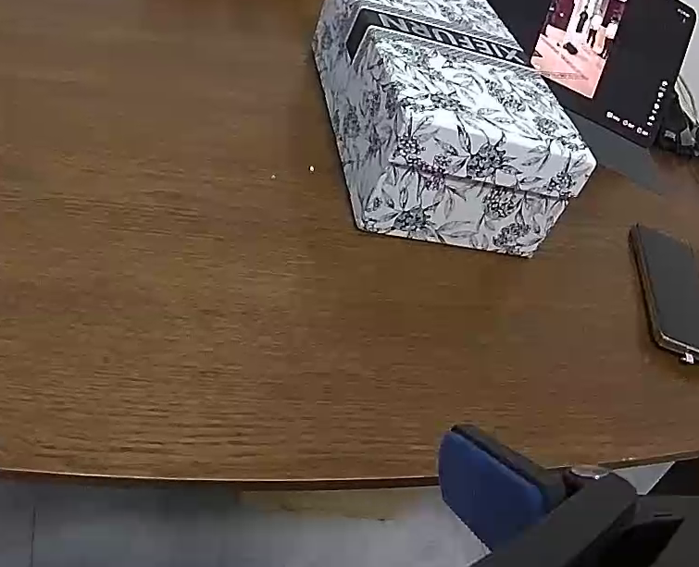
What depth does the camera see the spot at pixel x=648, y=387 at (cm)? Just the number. 50.0
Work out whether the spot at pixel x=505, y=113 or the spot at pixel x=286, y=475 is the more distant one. spot at pixel x=505, y=113
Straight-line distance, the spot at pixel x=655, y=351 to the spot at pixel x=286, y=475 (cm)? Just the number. 34.2
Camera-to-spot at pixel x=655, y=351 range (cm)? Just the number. 53.1
